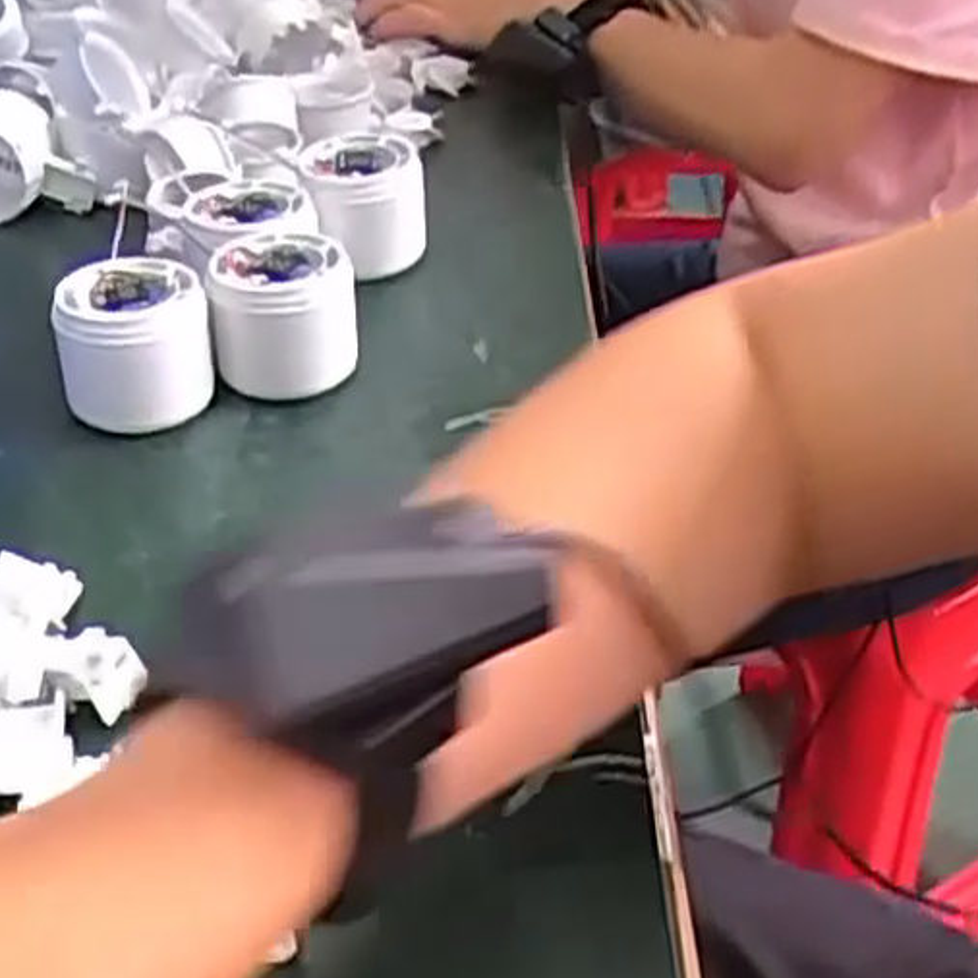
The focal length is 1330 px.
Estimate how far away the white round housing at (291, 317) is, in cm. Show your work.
Edges: (281, 232), (281, 402)
Physical size: about 7.0 cm
Size in the image = 402 - 232 = 170 px
Depth = focal length * physical size / size in the image = 1330 * 7.0 / 170 = 54.8 cm
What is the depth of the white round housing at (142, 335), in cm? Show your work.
Edges: (136, 256), (136, 436)
Physical size: about 7.1 cm
Size in the image = 436 - 256 = 180 px
Depth = focal length * physical size / size in the image = 1330 * 7.1 / 180 = 52.5 cm
